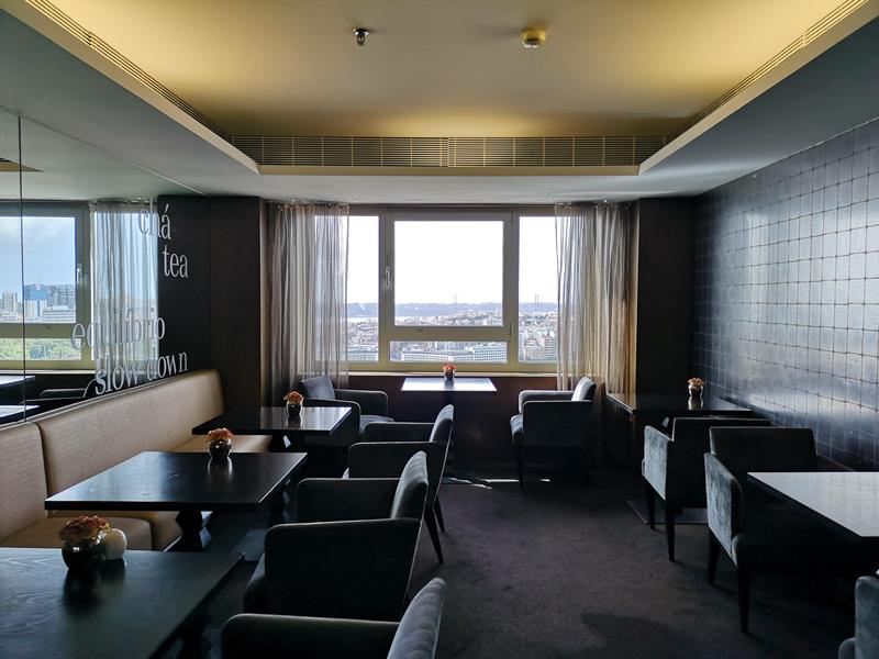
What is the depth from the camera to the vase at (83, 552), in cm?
177.5
